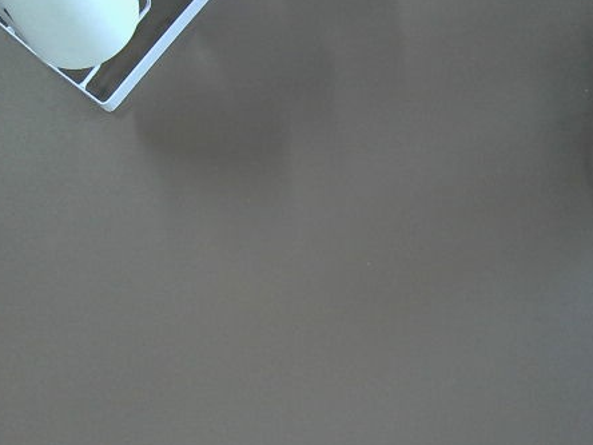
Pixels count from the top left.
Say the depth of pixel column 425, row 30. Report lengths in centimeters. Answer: around 47.7 centimeters
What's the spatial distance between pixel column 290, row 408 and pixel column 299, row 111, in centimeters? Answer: around 21.5 centimeters
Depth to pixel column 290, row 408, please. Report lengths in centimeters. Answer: around 41.8 centimeters
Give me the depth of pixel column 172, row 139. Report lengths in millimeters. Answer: around 471 millimeters
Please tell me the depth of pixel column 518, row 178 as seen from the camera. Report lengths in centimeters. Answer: around 44.4 centimeters
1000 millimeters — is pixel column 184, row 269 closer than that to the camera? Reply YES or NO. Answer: YES
